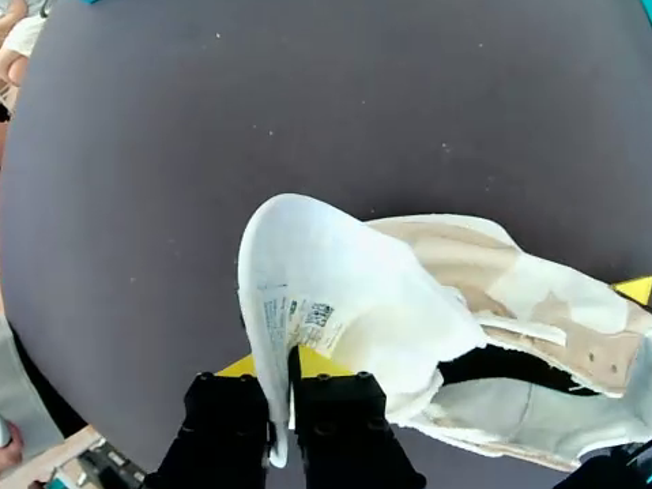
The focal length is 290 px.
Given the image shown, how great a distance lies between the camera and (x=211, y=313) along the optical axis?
0.197 metres

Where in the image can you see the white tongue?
[311, 290]

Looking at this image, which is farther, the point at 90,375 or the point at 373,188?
the point at 90,375

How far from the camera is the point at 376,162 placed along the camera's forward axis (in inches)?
6.49

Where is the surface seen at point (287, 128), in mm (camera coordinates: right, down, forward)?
(-23, -73, 171)

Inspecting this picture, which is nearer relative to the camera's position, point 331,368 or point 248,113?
point 331,368

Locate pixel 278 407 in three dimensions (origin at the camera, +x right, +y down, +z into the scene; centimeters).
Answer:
(-1.3, 5.0, 7.8)

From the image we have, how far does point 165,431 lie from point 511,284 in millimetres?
346

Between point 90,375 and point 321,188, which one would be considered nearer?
point 321,188

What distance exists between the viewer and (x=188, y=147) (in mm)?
184

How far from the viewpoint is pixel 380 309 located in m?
0.129

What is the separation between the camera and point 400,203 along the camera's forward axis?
0.543 feet

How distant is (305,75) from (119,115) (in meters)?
0.177

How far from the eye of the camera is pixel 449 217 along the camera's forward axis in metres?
0.152

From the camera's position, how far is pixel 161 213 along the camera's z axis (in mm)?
195

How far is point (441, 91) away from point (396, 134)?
4.3cm

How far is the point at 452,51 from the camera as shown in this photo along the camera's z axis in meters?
0.146

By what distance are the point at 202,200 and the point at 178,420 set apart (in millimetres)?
221
